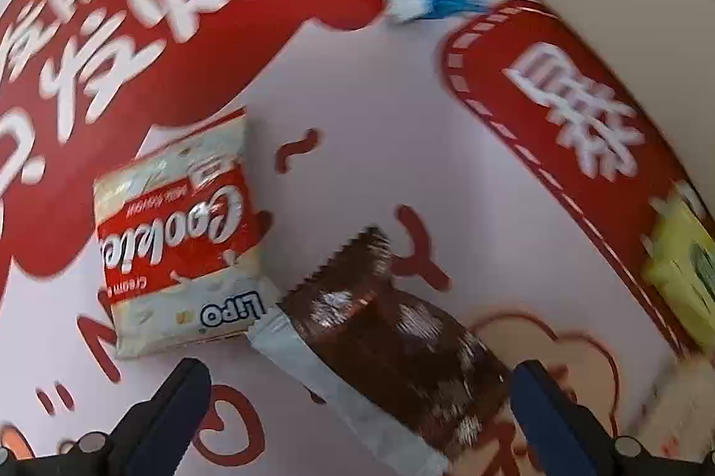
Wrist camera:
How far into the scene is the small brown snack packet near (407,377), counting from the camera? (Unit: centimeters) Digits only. 11.2
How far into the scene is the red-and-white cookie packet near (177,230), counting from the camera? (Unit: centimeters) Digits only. 11.7
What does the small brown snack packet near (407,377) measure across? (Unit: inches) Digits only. 1.8
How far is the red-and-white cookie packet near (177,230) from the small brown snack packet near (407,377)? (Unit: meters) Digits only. 0.086
